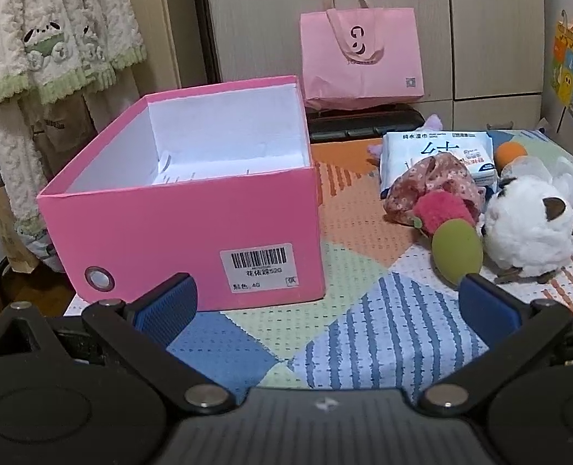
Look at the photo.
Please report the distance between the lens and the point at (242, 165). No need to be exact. 52 cm, roughly.
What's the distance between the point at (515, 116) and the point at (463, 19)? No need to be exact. They're about 39 cm apart.
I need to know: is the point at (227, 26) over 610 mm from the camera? yep
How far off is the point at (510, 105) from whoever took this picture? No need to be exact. It's roughly 115 cm from the lens.
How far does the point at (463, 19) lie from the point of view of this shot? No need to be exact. About 100 cm from the camera.
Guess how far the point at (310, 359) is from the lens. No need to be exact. It's roughly 26 cm from the lens.
